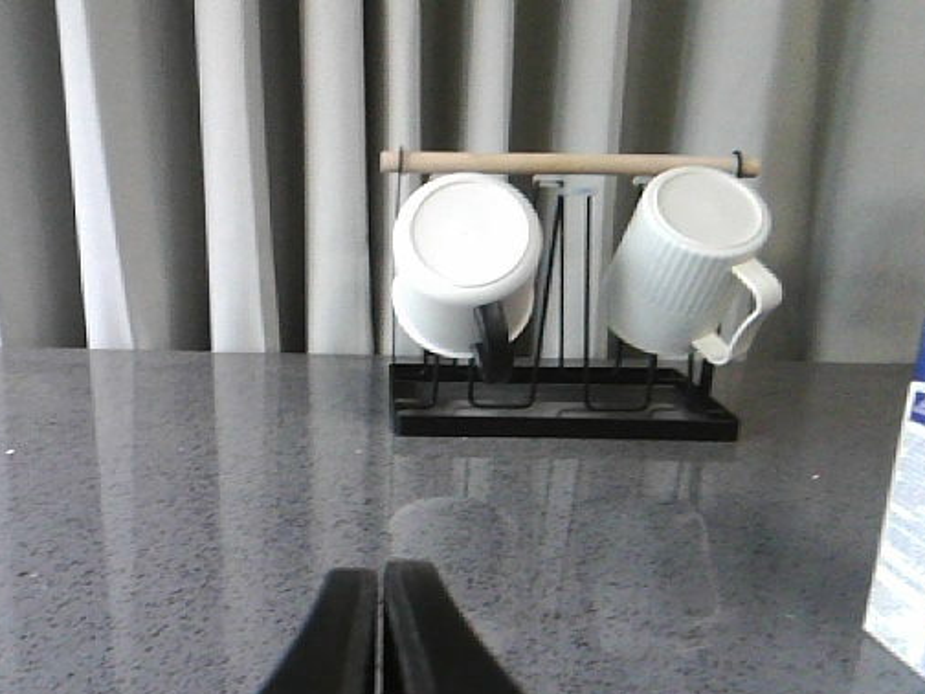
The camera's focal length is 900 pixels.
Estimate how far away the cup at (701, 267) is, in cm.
52.9
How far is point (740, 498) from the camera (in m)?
0.495
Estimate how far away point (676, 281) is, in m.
0.529
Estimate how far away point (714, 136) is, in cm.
71.9
